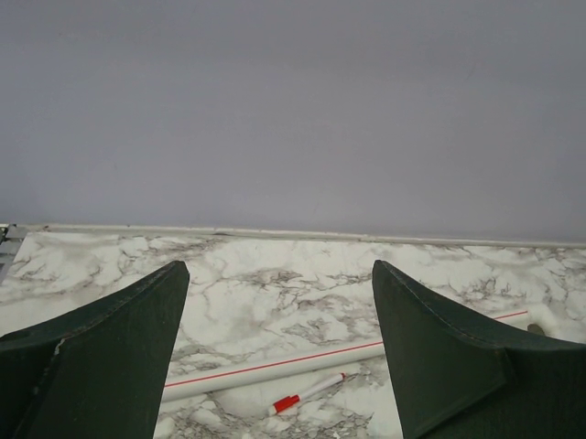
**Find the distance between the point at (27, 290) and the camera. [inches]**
19.8 inches

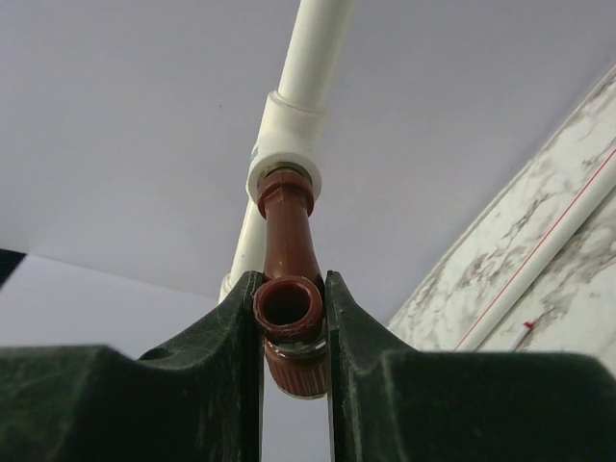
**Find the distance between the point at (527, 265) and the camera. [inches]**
19.9 inches

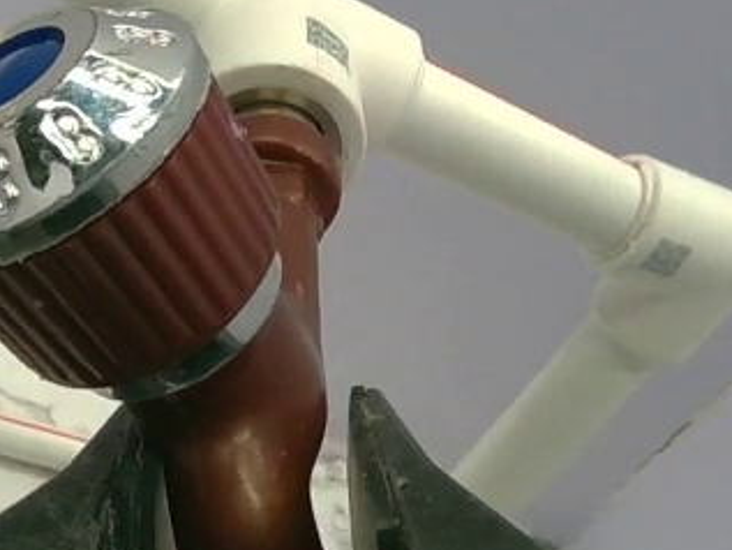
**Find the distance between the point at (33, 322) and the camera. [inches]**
3.7 inches

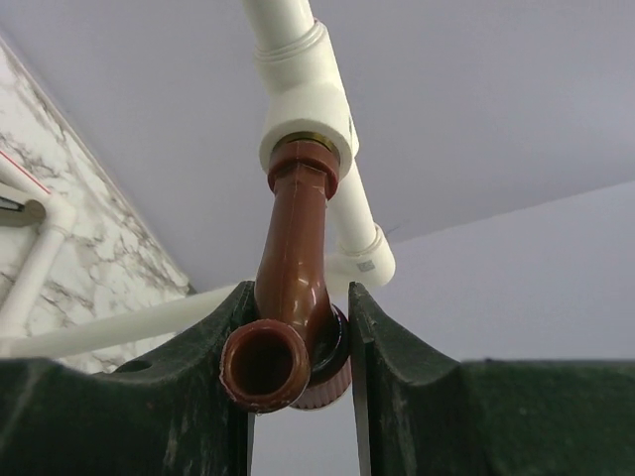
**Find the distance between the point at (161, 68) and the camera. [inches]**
20.2 inches

